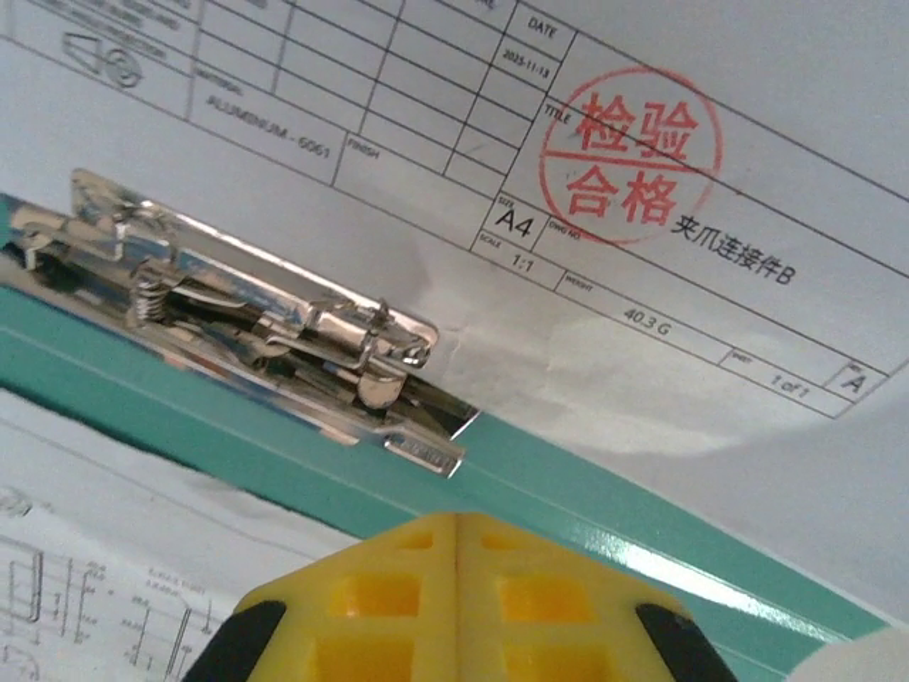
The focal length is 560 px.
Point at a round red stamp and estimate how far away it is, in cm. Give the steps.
Position in the image: (632, 145)
Edge pixels: (540, 177), (720, 132)
Span in the image = √((720 − 540)² + (177 − 132)²) = 186 px
Real span ≈ 2.7 cm
Distance from the camera = focal length × real span / span in the image = 560 × 2.7 / 186 = 8.1 cm
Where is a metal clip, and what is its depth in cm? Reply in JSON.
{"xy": [232, 313], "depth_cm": 11.2}
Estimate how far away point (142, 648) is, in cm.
19.1
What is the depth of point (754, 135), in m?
0.08
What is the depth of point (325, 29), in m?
0.08
